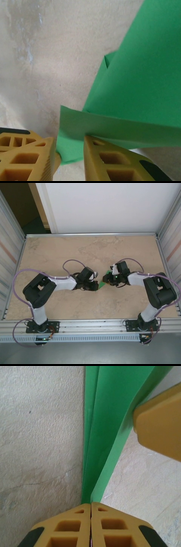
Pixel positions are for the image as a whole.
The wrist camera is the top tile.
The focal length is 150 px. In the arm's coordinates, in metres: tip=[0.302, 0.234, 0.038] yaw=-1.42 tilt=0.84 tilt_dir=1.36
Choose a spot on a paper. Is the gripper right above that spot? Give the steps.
Paper: pixel (137, 86)
Where the gripper would land: (73, 141)
Gap right in the picture ≈ 0.032 m
Gap up in the picture ≈ 0.038 m
Picture right, in the arm's axes = (cos(yaw), sin(yaw)) = (cos(-1.42), sin(-1.42)) = (0.150, -0.989)
Picture up, in the arm's axes = (-sin(yaw), cos(yaw)) = (0.989, 0.150)
Move = gap right × picture right + gap up × picture up = 0.032 × (0.150, -0.989) + 0.038 × (0.989, 0.150) = (0.042, -0.026) m
Target = tip + move = (0.302, 0.234) + (0.042, -0.026) = (0.344, 0.208) m
Distance to move = √(0.042² + (-0.026)²) = 0.049 m
Lined up (within 0.02 m)? 0.049 ≥ 0.02, so no
